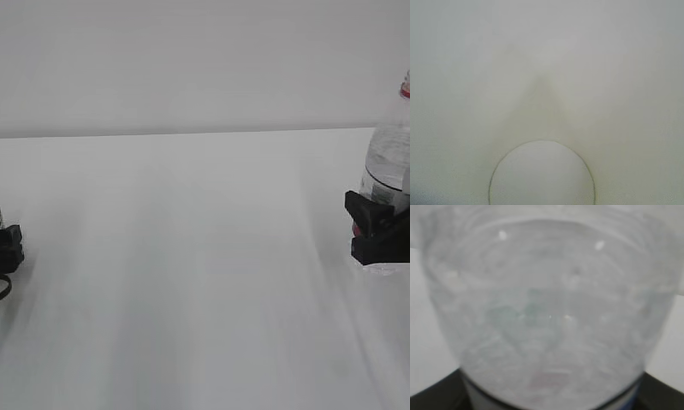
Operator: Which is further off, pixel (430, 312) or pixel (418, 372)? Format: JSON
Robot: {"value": "pixel (430, 312)"}
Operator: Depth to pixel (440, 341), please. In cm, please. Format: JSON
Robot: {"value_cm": 30.1}
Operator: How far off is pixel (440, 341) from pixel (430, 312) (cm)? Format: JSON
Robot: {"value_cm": 7.4}
